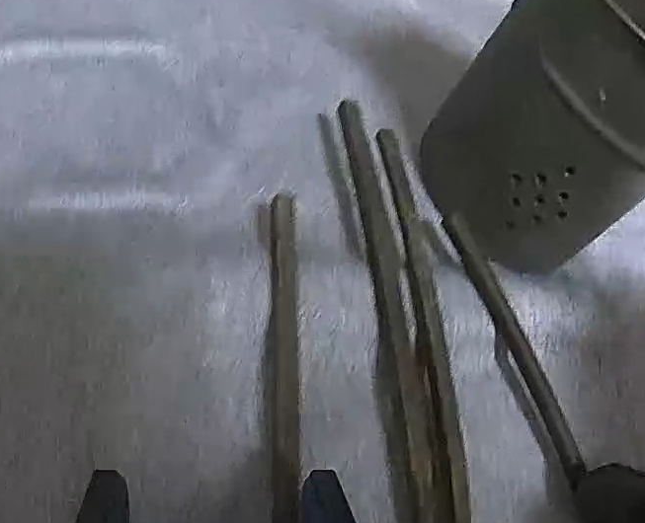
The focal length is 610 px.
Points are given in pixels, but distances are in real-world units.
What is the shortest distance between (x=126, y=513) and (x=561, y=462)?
14.3 centimetres

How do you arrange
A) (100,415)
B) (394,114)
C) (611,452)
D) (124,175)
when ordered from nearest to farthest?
(100,415) < (124,175) < (611,452) < (394,114)

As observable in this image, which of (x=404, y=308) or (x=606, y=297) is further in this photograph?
(x=606, y=297)

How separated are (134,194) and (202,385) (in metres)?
0.060

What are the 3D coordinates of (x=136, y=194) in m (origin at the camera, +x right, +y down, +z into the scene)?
(-0.053, -0.020, 0.169)

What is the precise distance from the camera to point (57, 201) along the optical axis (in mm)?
158

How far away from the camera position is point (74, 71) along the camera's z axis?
186 millimetres

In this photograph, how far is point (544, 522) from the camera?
170 millimetres

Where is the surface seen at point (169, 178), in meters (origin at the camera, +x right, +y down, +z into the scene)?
(-0.045, -0.026, 0.177)

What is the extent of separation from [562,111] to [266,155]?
97 millimetres

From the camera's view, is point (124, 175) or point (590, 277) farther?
point (590, 277)

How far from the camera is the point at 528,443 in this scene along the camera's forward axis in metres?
0.182

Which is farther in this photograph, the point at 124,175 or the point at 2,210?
the point at 124,175

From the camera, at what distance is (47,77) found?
18.0 cm

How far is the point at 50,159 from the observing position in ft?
0.539

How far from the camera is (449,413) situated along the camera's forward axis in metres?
0.167

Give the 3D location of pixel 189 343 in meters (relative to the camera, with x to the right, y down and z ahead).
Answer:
(-0.034, 0.021, 0.153)

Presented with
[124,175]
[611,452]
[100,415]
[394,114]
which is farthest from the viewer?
[394,114]

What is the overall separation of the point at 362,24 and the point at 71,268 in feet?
0.589

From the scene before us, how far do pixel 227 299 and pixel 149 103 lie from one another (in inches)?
2.94

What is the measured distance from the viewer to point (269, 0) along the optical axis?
0.247 meters

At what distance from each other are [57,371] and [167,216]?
56mm

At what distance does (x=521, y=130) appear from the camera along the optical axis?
190 millimetres
